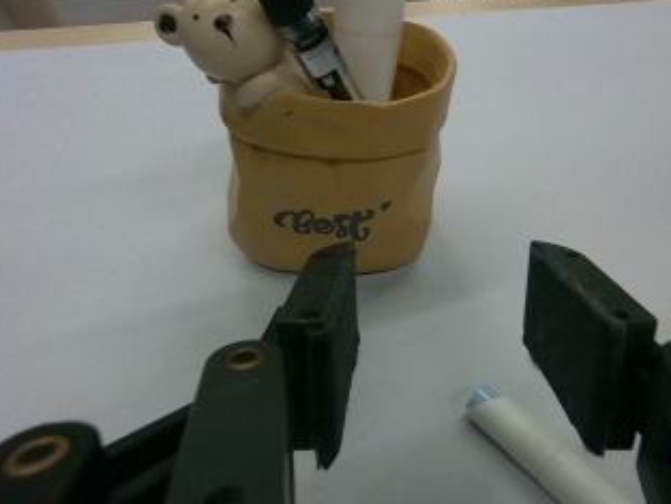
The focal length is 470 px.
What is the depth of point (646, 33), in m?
0.41
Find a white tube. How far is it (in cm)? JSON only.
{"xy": [384, 11], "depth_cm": 15.0}
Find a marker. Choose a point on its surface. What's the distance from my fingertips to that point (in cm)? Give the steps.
Where the fingertips would meet: at (446, 273), depth ~ 11.2 cm
Marker: at (560, 472), depth ~ 12.9 cm
Ahead = object depth - fingertip depth = 12.9 - 11.2 = 1.7 cm
Right of the fingertips ~ 3.3 cm
Down from the fingertips ~ 5.7 cm
Distance = sqrt(ahead**2 + right**2 + down**2) = sqrt(1.7**2 + 3.3**2 + 5.7**2) = 6.8 cm
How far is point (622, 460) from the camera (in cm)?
14.1
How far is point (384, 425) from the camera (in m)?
0.15
